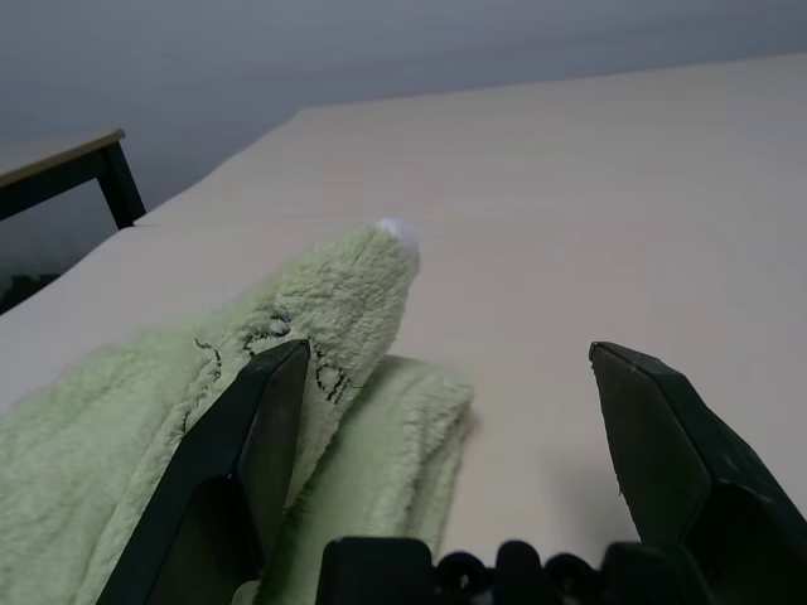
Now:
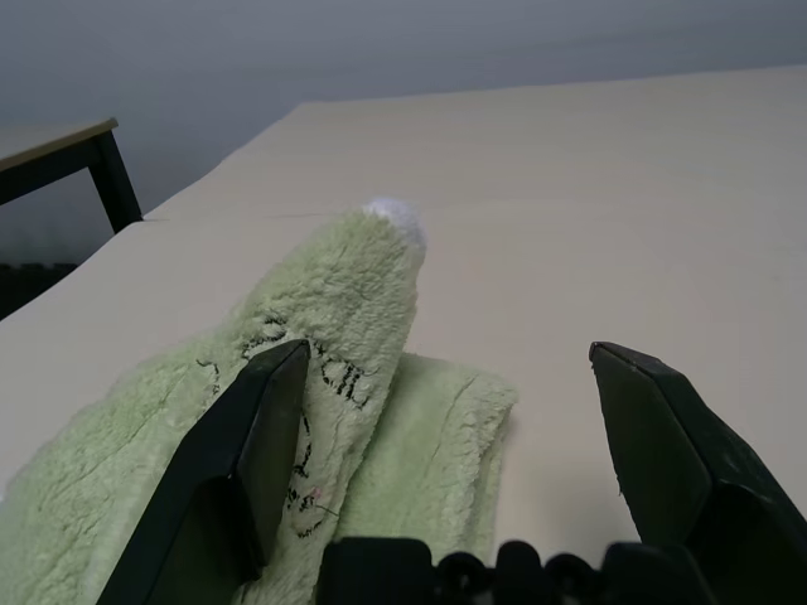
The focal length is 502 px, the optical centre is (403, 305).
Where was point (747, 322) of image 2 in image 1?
[743, 317]
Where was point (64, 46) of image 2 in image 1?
[74, 60]
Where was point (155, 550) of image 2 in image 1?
on the gripper
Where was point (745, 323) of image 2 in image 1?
[742, 318]
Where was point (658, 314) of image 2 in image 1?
[651, 311]
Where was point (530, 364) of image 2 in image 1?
[514, 364]
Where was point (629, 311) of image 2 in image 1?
[621, 308]
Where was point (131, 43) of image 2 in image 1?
[138, 55]
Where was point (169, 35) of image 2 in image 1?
[174, 47]
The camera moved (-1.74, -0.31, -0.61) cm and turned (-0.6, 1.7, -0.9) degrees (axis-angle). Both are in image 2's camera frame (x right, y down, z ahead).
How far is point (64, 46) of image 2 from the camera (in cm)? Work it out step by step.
Same point in image 1: (74, 60)
Lens distortion: small
Without the rotation = (74, 60) rotated by (0.6, -1.7, 0.9) degrees = (55, 43)
Shift in x = 55 - 64 = -9 px, too small to triangulate
Depth by eye ≈ 111.3 cm
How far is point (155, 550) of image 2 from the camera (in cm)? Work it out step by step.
Same point in image 1: it moves with the camera, so can't triangulate
Depth by eye ≈ 6.3 cm
